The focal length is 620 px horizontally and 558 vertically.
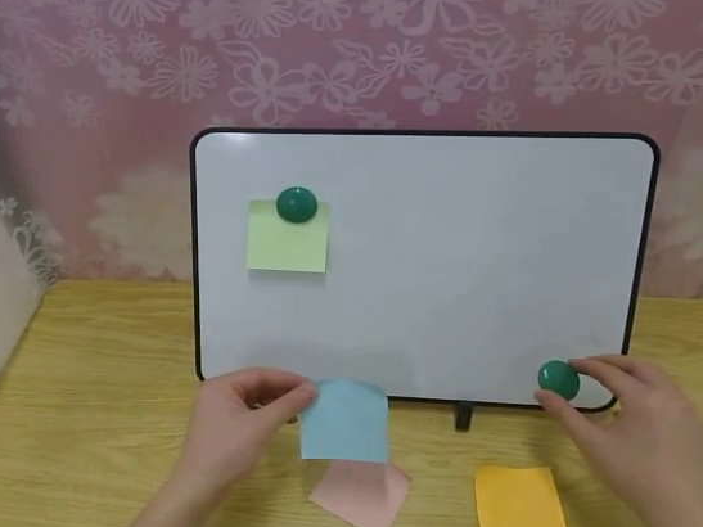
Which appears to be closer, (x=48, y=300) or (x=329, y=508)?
(x=329, y=508)

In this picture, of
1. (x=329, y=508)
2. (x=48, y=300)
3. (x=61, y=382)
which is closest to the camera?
(x=329, y=508)

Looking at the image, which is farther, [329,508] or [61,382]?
[61,382]

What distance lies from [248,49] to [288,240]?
0.641ft

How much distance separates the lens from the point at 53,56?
1.731 ft

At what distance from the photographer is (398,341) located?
0.60 meters

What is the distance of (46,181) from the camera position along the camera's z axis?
655 millimetres

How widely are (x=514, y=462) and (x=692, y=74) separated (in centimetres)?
41.5

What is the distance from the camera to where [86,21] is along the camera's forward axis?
50.2cm

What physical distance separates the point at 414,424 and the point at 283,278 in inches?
8.22

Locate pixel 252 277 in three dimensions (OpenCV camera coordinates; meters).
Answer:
(-0.097, 0.015, 0.593)

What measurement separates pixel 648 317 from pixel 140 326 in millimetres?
595

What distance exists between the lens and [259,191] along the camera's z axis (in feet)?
1.88

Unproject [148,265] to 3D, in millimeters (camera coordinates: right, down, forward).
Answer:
(-261, 3, 768)

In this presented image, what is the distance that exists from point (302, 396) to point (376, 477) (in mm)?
137

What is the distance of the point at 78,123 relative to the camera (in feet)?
1.95

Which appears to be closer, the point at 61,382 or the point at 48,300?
the point at 61,382

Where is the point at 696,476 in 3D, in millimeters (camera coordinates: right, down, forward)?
(233, 161, 456)

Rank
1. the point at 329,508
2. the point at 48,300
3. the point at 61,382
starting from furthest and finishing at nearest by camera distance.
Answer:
the point at 48,300, the point at 61,382, the point at 329,508

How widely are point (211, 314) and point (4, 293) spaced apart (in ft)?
0.80

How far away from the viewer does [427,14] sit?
0.52 metres

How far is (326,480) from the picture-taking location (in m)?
0.59

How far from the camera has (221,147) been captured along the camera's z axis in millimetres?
562
